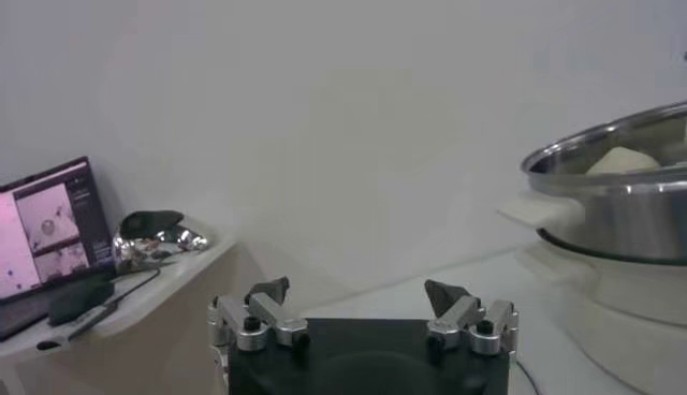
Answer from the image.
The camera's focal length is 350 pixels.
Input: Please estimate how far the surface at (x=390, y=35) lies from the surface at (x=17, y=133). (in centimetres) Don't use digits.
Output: seventy-nine centimetres
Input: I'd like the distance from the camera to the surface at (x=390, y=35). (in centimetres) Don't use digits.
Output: sixty-four centimetres
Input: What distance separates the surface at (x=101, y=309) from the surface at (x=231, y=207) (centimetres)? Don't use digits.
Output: thirty-two centimetres
